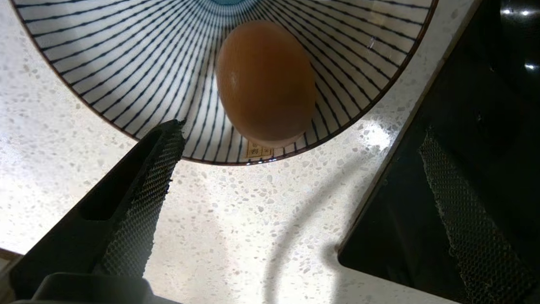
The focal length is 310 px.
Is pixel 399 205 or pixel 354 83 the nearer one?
pixel 354 83

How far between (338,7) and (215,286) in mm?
222

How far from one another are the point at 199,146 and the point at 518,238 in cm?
13.5

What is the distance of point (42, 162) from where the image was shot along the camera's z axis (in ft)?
0.698

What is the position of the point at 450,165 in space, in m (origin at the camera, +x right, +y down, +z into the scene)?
(0.059, 0.004, 0.101)

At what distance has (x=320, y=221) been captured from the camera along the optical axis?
21.3 centimetres

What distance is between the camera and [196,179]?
20.7 cm

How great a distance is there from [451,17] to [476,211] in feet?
0.343

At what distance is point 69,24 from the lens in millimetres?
140

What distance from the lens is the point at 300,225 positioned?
0.216 metres

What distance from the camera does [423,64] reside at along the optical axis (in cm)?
15.7

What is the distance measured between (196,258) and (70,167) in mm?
110

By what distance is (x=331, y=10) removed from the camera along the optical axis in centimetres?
14.3

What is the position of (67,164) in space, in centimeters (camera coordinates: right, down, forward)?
(-13.6, 0.8, 21.1)

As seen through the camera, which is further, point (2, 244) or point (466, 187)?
point (2, 244)

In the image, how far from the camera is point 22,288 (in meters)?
0.062

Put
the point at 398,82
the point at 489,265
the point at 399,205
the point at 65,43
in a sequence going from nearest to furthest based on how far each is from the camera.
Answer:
the point at 489,265, the point at 65,43, the point at 398,82, the point at 399,205

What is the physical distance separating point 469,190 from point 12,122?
250 millimetres

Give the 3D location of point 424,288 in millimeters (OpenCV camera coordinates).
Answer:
(110, 97, 220)

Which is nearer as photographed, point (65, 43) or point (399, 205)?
point (65, 43)

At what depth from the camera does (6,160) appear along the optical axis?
216 mm

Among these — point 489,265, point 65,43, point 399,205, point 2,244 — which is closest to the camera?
point 489,265

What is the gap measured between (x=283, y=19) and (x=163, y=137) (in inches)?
3.23
